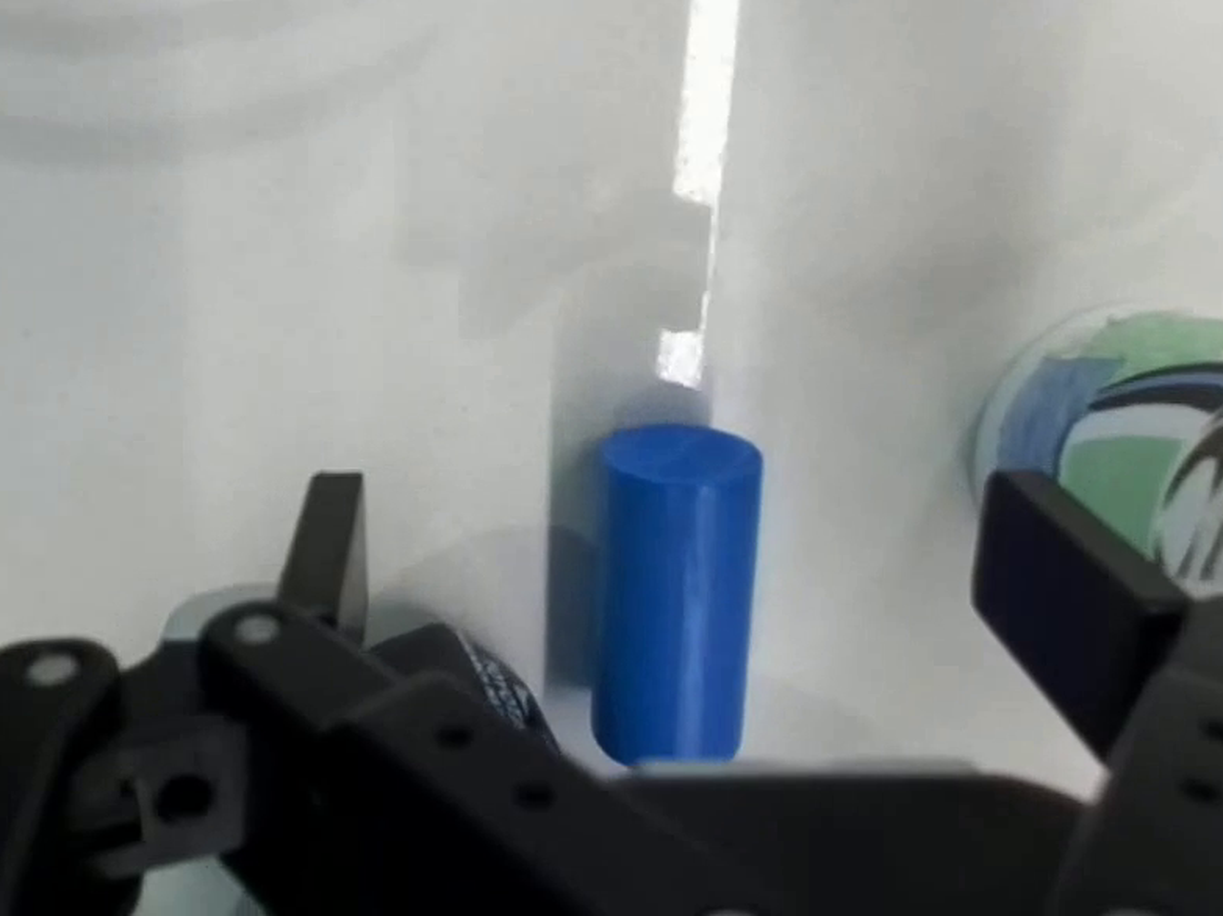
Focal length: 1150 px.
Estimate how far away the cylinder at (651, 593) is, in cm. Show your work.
True size ~ 3.1 cm
Endpoints: (596, 592), (752, 596)
Size in pixels = sqrt((752 - 596)**2 + (596 - 592)**2) = 156 px
Distance = focal length * true size / size in pixels = 1150 * 3.1 / 156 = 22.9 cm
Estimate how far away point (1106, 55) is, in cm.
22.5
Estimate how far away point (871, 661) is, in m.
0.267
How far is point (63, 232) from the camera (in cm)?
20.3
